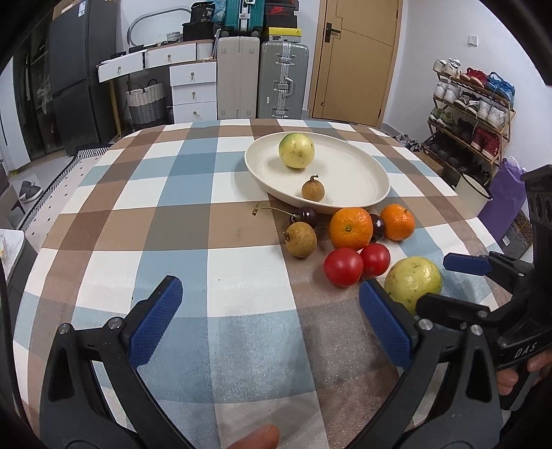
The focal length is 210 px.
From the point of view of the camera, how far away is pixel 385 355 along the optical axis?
0.490 feet

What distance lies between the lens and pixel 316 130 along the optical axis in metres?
0.557

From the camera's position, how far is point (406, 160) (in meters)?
0.495

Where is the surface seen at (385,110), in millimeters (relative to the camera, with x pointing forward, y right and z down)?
(2445, 1649, -1528)

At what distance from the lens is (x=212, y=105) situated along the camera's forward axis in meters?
1.715

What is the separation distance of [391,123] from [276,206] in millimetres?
3060

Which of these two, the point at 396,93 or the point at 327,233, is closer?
the point at 327,233

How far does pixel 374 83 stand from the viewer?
2140mm

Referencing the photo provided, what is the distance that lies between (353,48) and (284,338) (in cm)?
288.9

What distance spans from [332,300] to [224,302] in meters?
0.109

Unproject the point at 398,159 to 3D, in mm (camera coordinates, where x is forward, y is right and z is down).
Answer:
(486, 347, -155)

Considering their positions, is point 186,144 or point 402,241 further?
point 186,144

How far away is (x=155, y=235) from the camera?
243 mm

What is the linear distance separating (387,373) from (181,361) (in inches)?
7.40

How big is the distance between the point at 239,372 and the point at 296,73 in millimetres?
1953

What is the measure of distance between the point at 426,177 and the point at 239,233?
0.497 metres

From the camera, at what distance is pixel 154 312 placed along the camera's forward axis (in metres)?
0.075

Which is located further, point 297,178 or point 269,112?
point 269,112

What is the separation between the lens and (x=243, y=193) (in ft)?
1.043

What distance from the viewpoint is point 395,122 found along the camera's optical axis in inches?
92.72

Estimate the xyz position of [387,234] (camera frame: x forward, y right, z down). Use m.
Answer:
(0.258, 0.161, 0.024)

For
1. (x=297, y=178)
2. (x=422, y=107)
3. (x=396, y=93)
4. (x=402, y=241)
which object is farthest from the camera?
(x=396, y=93)

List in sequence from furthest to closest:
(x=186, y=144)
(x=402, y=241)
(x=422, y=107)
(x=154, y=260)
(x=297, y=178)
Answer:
(x=422, y=107)
(x=186, y=144)
(x=297, y=178)
(x=402, y=241)
(x=154, y=260)
